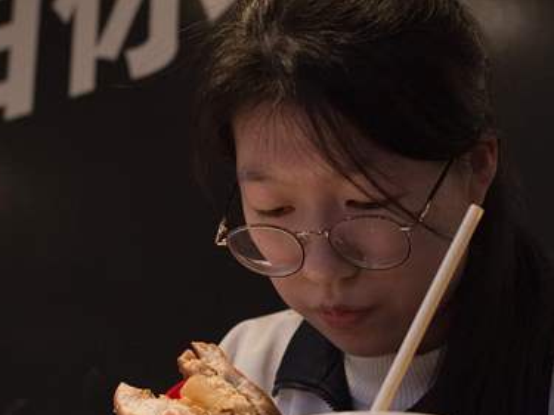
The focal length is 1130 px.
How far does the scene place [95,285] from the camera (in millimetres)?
2143

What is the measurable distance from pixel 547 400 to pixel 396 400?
160 mm

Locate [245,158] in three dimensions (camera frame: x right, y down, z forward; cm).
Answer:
(-3, -4, 99)

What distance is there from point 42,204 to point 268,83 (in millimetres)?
1408

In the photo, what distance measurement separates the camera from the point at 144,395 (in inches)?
31.6

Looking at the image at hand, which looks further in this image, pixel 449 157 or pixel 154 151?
pixel 154 151

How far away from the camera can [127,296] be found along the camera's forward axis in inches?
81.8

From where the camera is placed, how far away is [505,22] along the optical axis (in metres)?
1.77

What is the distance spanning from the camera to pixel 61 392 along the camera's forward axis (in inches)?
83.1

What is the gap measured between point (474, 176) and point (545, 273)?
11cm

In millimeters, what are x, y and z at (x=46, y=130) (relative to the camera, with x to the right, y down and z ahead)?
(-479, -159, 2336)

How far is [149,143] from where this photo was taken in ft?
7.05

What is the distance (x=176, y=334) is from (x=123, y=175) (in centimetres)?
37

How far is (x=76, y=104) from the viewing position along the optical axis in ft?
7.55

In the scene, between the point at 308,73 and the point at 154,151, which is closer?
the point at 308,73

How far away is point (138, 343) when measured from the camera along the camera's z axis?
2027mm

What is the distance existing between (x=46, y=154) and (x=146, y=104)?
0.28m

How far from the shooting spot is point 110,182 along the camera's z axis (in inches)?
86.4

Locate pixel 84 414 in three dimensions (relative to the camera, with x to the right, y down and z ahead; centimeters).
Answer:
(-36, 38, 207)

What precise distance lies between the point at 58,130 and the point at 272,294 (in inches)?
28.3
